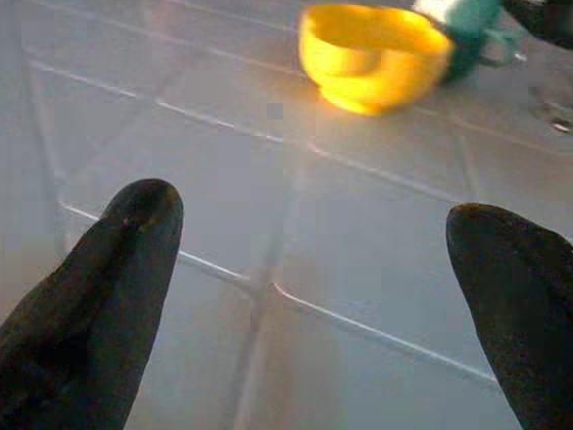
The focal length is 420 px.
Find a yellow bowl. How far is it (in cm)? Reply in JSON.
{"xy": [375, 59], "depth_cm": 25.3}
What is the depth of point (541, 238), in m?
0.079
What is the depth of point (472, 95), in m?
0.361
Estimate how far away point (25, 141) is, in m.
0.223
